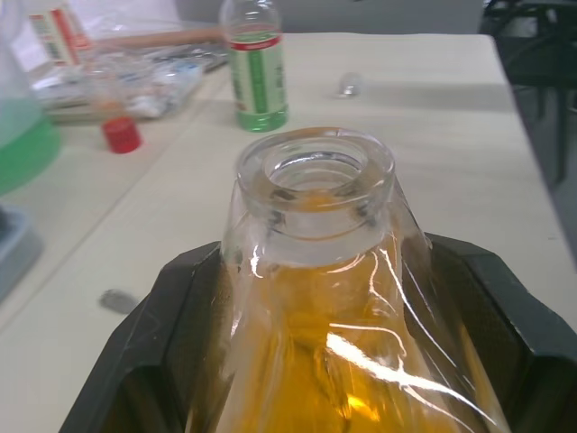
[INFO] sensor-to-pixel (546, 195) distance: 0.308 meters.
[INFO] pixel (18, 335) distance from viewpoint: 0.249 meters.
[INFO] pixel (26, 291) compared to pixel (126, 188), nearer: Pixel (26, 291).
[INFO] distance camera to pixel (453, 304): 0.075 meters.
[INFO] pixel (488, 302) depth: 0.065 meters.
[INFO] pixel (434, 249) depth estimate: 0.082 meters.
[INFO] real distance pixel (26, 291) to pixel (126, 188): 0.131 meters.
